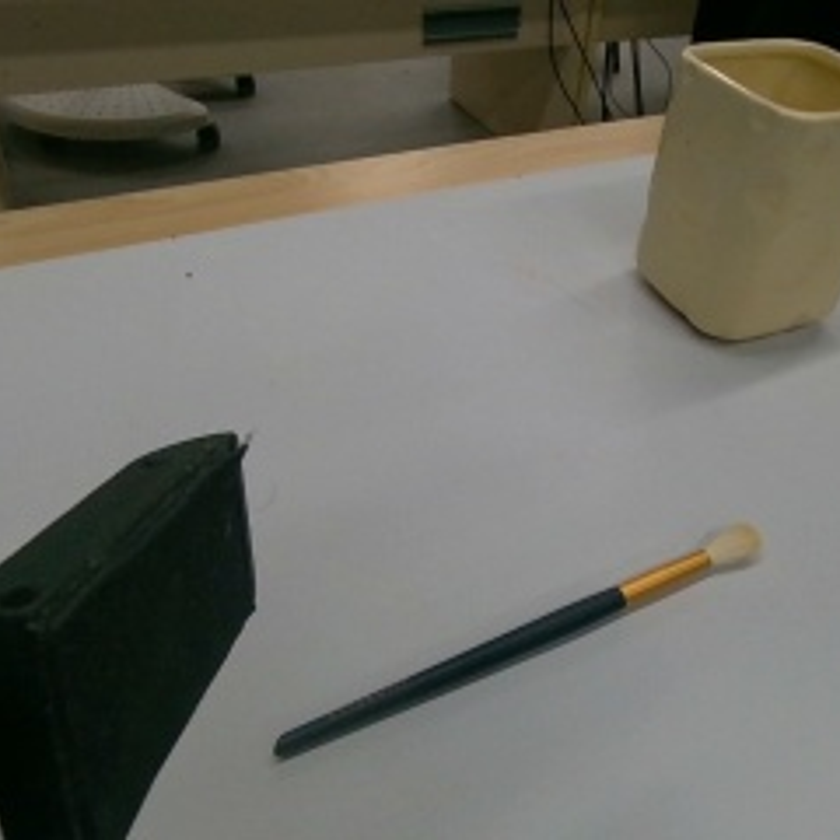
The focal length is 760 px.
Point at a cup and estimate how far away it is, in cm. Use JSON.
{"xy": [789, 127], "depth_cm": 27.9}
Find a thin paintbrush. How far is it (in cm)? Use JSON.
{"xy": [733, 547], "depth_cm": 25.5}
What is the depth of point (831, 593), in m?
0.25
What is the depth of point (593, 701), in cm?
21.8
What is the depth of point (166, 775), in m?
0.19
